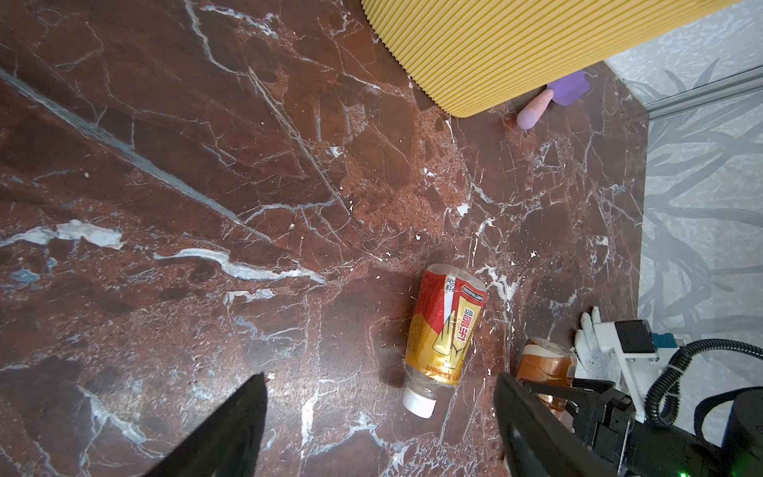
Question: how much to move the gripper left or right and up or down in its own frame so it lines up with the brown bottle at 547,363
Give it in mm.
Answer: Right 220mm, down 205mm

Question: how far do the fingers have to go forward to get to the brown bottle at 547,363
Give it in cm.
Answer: 17.9cm

